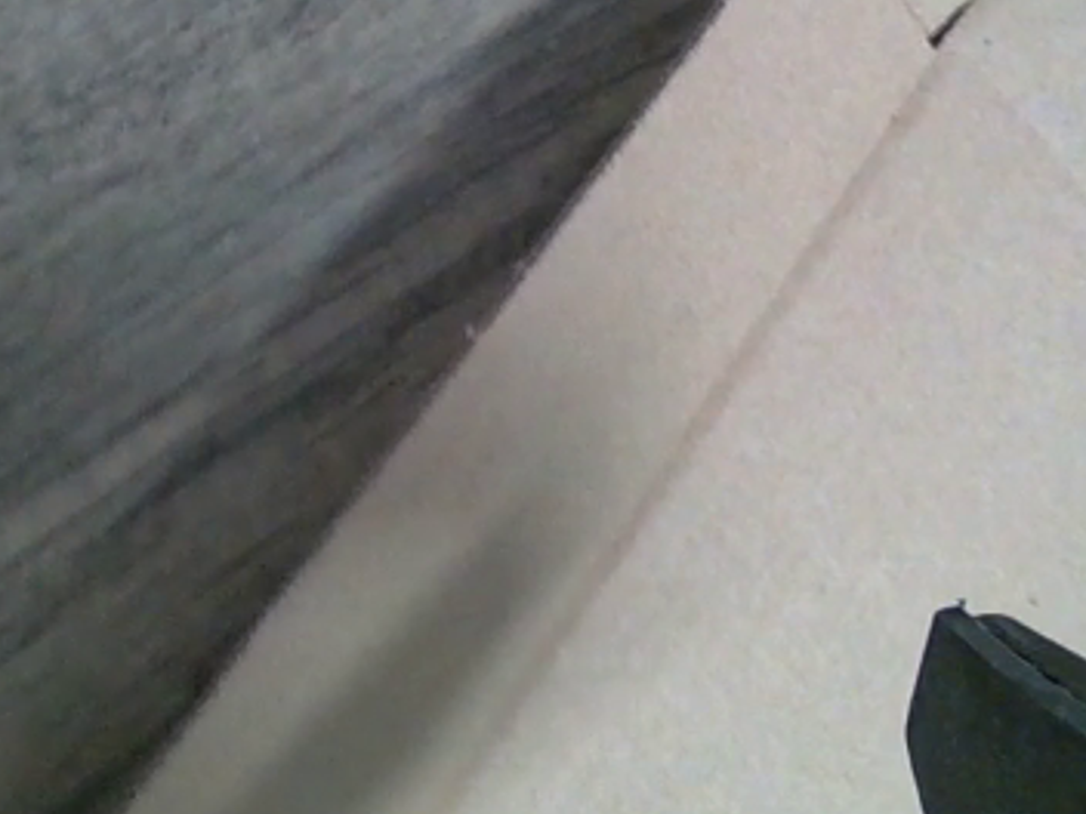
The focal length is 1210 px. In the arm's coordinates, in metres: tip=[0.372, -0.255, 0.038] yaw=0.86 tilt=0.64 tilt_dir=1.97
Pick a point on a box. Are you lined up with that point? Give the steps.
Box: pixel (887, 522)
Going straight down, the gripper lands at: (349, 652)
Error right in the picture ≈ 0.069 m
Error up in the picture ≈ 0.008 m
Picture right, in the arm's axes = (cos(yaw), sin(yaw)) = (cos(0.86), sin(0.86)) = (0.652, 0.758)
Picture up, in the arm's axes = (-sin(yaw), cos(yaw)) = (-0.758, 0.652)
Move = error right × picture right + error up × picture up = 0.069 × (0.652, 0.758) + 0.008 × (-0.758, 0.652) = (0.039, 0.058) m
Goal = tip + move = (0.372, -0.255) + (0.039, 0.058) = (0.411, -0.197) m
Distance to move = √(0.039² + 0.058²) = 0.070 m
Lined up (within 0.02 m)? 0.070 ≥ 0.02, so no
